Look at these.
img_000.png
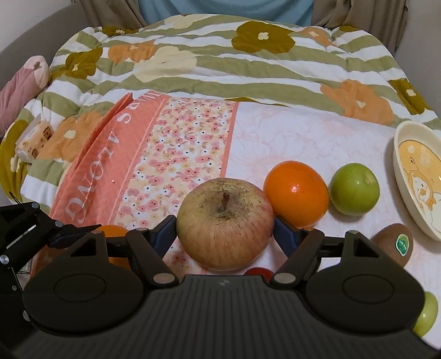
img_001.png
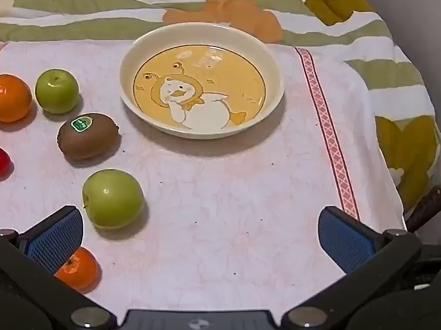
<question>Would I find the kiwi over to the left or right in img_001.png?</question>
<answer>left</answer>
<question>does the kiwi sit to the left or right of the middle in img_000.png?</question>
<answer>right</answer>
